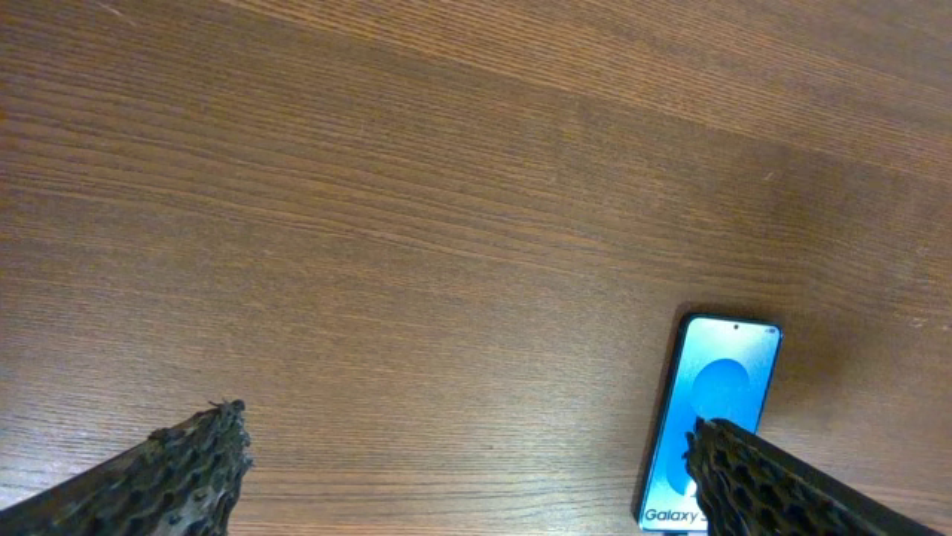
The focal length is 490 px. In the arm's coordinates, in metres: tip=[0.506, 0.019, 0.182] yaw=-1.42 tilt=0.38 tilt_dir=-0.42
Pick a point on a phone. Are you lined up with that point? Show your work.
Phone: pixel (725, 347)
Where the gripper would land: (406, 282)
Gap right in the picture ≈ 0.209 m
Gap up in the picture ≈ -0.049 m
Picture right, in the arm's axes = (cos(yaw), sin(yaw)) = (cos(-1.42), sin(-1.42)) = (0.150, -0.989)
Picture up, in the arm's axes = (-sin(yaw), cos(yaw)) = (0.989, 0.150)
Move = gap right × picture right + gap up × picture up = 0.209 × (0.150, -0.989) + (-0.049) × (0.989, 0.150) = (-0.017, -0.214) m
Goal = tip + move = (0.506, 0.019) + (-0.017, -0.214) = (0.489, -0.195) m
Length of the move = √((-0.017)² + (-0.214)²) = 0.215 m
Lined up (within 0.02 m)? 0.215 ≥ 0.02, so no
